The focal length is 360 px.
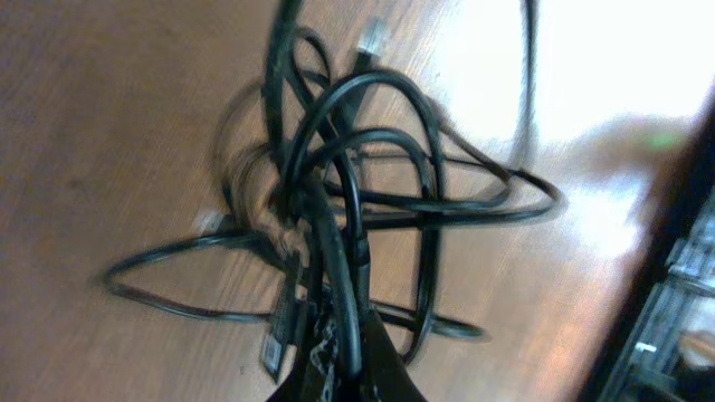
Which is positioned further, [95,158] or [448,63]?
[448,63]

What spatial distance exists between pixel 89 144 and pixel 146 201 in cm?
4.6

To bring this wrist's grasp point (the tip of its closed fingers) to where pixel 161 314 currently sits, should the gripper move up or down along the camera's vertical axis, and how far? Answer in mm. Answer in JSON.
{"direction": "down", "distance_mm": 43}

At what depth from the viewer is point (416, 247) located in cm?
28.7

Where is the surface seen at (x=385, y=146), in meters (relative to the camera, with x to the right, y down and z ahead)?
(0.020, -0.040, 0.266)

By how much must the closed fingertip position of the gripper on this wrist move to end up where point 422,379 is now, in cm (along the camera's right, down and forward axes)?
(5.5, 11.7, 21.1)

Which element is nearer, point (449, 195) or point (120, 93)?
point (120, 93)

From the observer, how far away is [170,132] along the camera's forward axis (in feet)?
0.754

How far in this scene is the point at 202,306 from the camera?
25.1 centimetres

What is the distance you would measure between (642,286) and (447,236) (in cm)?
21.7

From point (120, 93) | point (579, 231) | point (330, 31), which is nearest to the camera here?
point (120, 93)

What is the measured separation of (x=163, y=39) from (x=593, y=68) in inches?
13.03

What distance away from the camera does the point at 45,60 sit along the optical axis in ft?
0.682

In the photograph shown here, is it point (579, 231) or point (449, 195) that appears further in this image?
point (579, 231)

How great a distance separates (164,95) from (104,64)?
3.6cm

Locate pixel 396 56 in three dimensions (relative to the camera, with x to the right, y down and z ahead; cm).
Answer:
(2.7, -10.4, 26.0)

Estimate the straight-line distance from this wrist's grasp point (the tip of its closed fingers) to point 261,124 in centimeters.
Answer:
18.2

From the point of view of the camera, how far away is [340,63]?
25.0cm

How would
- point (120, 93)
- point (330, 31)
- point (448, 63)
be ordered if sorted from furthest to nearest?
point (448, 63)
point (330, 31)
point (120, 93)

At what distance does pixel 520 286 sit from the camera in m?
0.319

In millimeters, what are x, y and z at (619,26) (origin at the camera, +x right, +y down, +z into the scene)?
(222, -150, 305)

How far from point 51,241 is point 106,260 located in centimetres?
3.2

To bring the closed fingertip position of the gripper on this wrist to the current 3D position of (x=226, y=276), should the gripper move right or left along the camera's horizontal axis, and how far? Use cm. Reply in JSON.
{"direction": "left", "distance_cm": 9.1}

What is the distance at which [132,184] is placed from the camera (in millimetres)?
229

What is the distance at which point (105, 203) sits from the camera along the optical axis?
226mm

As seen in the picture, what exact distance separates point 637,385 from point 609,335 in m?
0.047

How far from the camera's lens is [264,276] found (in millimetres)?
259
